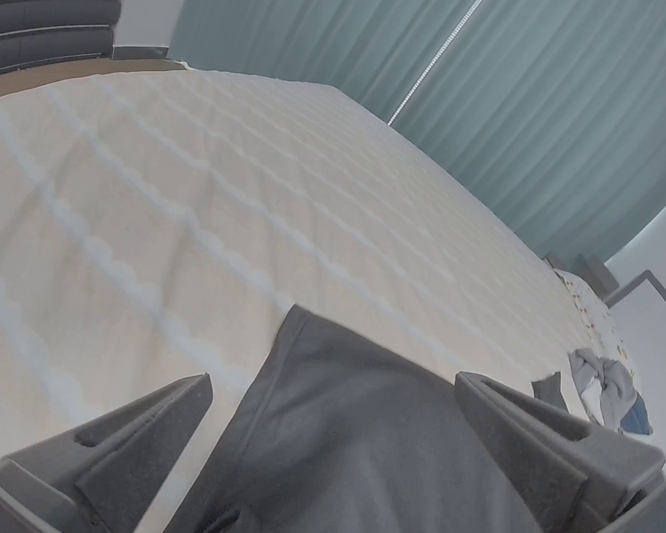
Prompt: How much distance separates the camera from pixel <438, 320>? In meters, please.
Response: Approximately 0.33 meters.

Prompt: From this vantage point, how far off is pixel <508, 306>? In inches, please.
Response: Approximately 20 inches.

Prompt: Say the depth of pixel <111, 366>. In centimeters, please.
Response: Approximately 12 centimeters.

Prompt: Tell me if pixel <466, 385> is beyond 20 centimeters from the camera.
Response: No.

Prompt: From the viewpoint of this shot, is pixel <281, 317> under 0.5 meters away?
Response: Yes.

